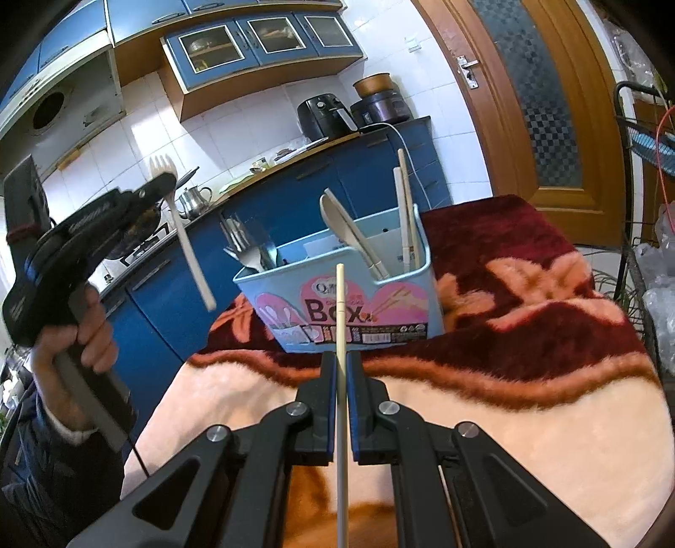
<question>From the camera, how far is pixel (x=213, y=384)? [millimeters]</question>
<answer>299</answer>
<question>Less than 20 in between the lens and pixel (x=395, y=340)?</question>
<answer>yes</answer>
